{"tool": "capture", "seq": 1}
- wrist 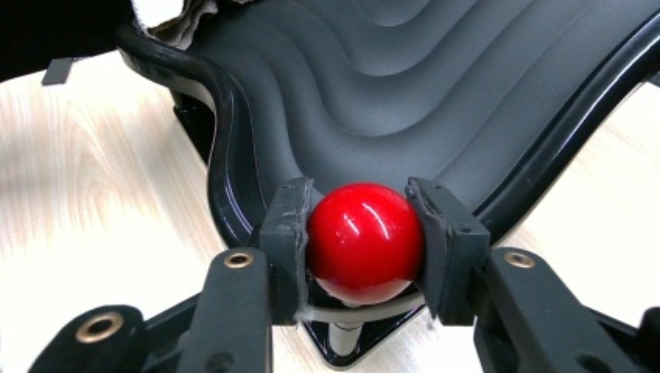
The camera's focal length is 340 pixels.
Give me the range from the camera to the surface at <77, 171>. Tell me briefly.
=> 27.8 cm or so.
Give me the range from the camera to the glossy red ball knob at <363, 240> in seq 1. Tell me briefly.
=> 8.3 cm, roughly.
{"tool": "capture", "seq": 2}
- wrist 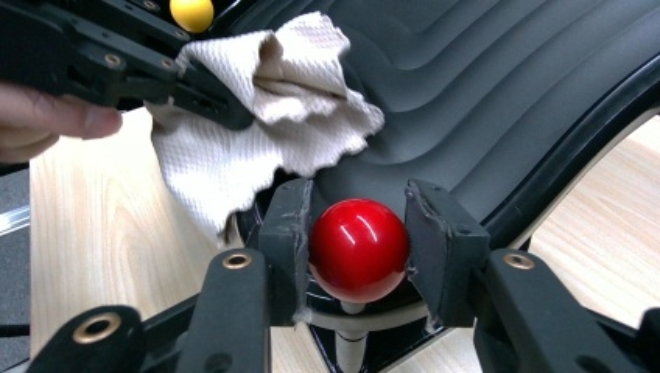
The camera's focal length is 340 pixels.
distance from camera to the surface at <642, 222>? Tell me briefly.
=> Close to 27.3 cm.
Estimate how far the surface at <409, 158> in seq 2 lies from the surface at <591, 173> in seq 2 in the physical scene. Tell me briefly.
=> Approximately 26.9 cm.
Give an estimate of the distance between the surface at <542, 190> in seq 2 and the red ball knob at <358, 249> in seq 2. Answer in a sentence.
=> My estimate is 7.7 cm.
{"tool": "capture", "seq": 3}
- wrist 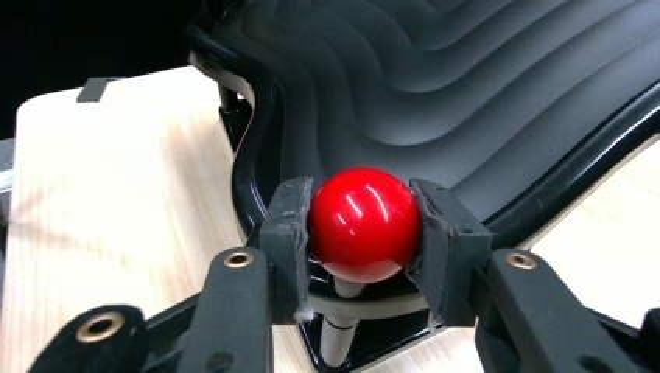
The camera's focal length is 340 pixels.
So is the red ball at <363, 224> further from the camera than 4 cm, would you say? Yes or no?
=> yes
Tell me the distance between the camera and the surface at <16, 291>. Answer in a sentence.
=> The depth is 21.2 cm.
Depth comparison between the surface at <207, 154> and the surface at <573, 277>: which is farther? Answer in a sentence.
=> The surface at <207, 154> sits farther back.
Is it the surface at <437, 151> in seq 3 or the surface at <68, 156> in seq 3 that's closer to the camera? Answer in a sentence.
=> The nearer one is the surface at <437, 151> in seq 3.
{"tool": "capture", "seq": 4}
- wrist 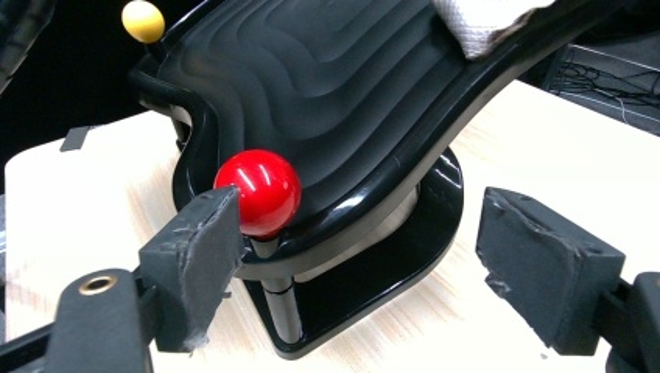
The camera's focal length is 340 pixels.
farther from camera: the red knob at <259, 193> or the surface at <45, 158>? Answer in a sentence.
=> That would be the surface at <45, 158>.
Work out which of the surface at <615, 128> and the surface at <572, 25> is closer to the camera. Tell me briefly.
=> The surface at <572, 25>, it seems.
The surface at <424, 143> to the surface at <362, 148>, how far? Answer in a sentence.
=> I'd say 2.9 cm.
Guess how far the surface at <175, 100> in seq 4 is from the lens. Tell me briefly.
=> Maybe 23.6 cm.
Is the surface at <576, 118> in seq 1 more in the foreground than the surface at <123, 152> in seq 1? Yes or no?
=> yes
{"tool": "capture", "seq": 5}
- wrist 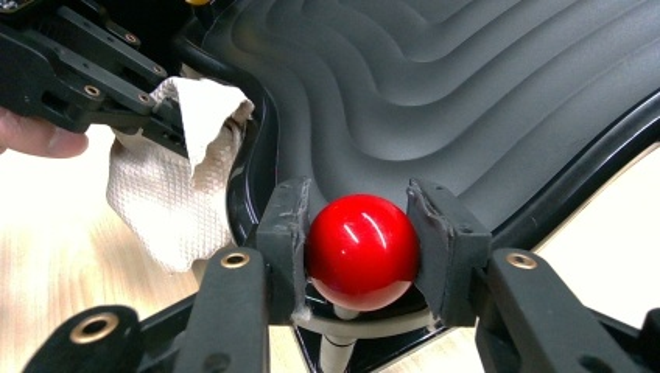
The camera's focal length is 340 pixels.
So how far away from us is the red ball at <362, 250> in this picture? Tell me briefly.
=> About 8.4 cm.
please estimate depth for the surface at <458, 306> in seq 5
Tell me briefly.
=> About 7.5 cm.
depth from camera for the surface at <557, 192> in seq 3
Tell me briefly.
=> About 9.3 cm from the camera.
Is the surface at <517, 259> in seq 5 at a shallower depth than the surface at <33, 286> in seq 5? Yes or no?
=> yes
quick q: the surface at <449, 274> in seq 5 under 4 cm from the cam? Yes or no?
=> no
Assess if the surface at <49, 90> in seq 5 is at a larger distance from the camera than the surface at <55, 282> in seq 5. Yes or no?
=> no
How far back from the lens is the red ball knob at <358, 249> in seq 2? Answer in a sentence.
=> I'd say 8.0 cm.
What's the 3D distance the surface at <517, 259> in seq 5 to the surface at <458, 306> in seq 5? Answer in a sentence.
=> The distance is about 1.7 cm.
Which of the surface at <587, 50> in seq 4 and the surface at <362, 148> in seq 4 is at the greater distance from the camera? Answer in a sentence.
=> The surface at <587, 50> in seq 4 lies farther out.
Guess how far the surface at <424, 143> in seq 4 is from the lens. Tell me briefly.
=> 14.5 cm from the camera.
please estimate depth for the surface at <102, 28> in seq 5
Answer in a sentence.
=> That's 16.1 cm.
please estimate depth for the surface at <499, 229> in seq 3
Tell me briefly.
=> Maybe 9.3 cm.
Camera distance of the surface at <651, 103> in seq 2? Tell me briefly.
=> Looks like 11.6 cm.
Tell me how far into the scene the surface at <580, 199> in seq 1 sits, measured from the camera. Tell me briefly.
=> Roughly 26.8 cm from the viewpoint.
